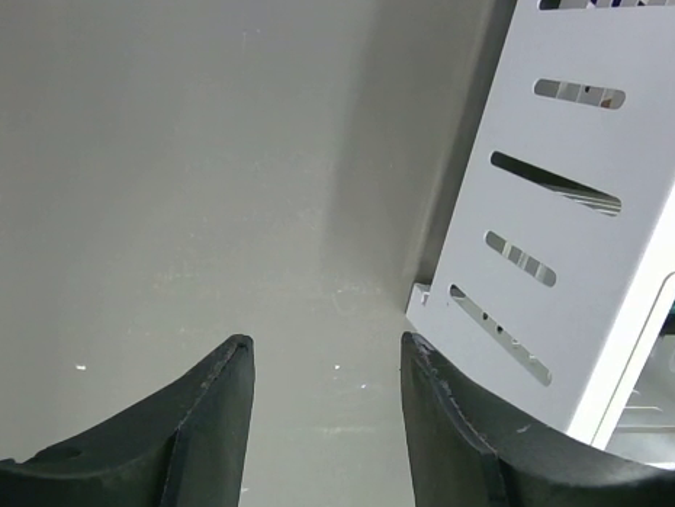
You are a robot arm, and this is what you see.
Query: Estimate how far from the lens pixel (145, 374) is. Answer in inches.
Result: 11.1 in
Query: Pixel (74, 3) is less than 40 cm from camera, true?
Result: Yes
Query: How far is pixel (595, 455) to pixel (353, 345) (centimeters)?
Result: 23.7 cm
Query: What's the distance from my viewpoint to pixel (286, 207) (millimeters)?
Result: 269 mm
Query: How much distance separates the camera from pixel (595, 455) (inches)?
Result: 2.8 in
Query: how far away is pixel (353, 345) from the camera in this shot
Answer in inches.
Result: 12.1 in
